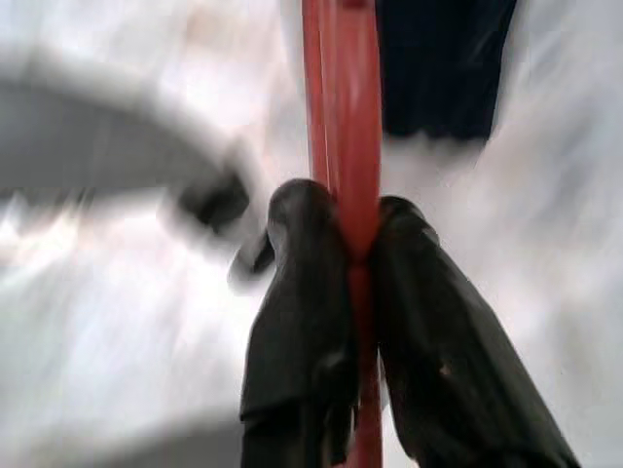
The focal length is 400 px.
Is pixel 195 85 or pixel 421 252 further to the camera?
pixel 195 85

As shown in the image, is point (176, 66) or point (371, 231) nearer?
point (371, 231)

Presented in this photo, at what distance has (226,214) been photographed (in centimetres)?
45.3

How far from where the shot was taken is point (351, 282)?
0.254 feet

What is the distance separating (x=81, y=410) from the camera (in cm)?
79.9

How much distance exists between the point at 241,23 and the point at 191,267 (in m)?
0.554

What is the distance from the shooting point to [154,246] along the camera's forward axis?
0.813 metres

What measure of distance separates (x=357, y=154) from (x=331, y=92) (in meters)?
0.014

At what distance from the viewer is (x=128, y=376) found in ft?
2.565

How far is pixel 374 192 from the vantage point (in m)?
0.073

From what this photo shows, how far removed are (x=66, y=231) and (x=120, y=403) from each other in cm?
39.3

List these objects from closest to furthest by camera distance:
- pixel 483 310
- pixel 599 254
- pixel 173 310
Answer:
1. pixel 483 310
2. pixel 599 254
3. pixel 173 310

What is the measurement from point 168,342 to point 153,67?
619 millimetres

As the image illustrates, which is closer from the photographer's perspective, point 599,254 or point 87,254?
point 599,254

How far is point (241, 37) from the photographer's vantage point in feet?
2.856

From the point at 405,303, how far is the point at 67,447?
990mm

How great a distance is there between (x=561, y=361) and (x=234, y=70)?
831 millimetres

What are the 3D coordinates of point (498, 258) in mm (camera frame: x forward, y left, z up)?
(668, -320, -50)

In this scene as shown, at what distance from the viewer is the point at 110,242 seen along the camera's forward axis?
0.844 m

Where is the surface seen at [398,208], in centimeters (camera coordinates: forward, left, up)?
(8.4, -1.9, 0.5)

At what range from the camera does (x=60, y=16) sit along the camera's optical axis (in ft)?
3.340

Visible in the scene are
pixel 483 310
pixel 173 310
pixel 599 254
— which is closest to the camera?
pixel 483 310

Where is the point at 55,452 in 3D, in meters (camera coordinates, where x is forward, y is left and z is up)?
(0.798, 0.523, -0.455)
